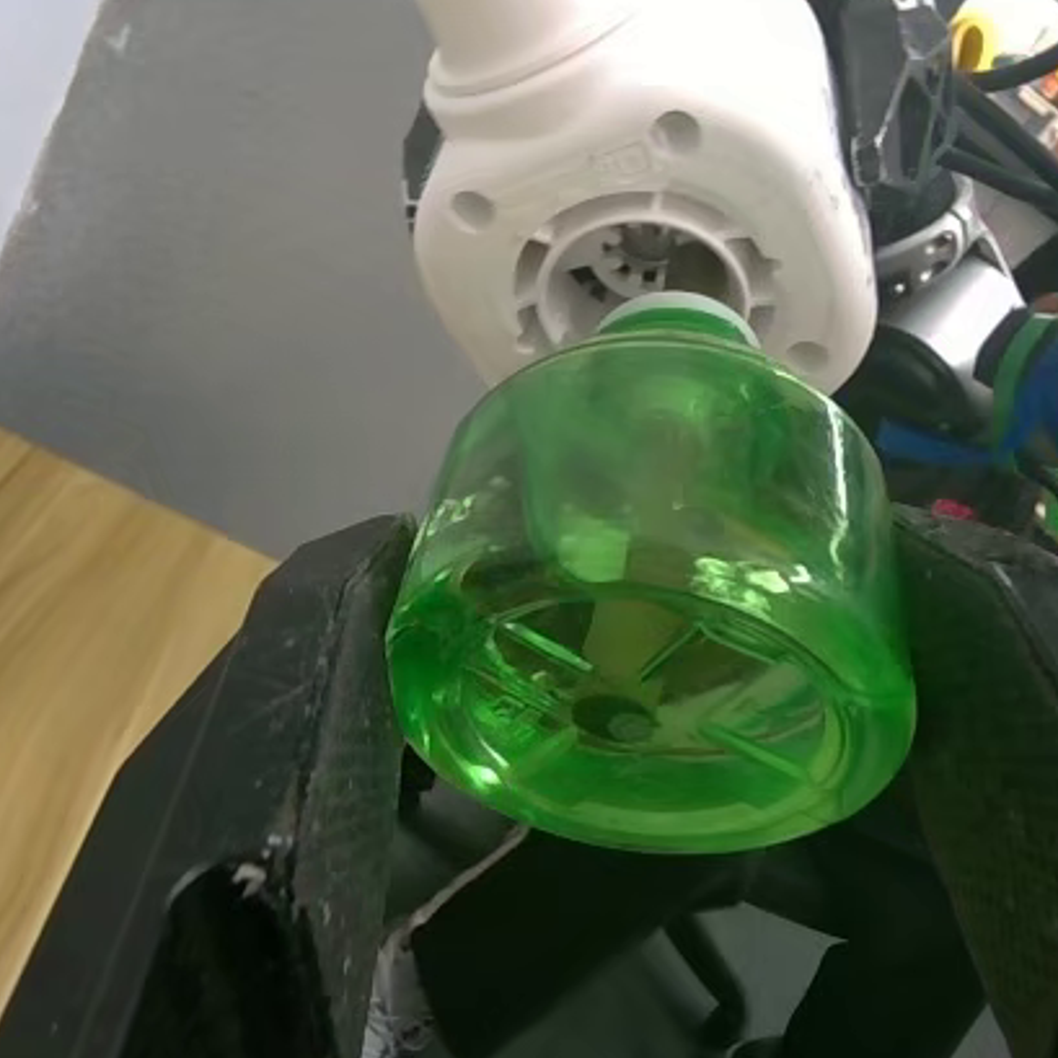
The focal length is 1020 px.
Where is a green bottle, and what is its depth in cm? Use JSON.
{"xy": [647, 653], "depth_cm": 8.2}
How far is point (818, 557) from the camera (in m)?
0.080
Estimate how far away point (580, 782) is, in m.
0.093
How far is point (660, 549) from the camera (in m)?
0.082
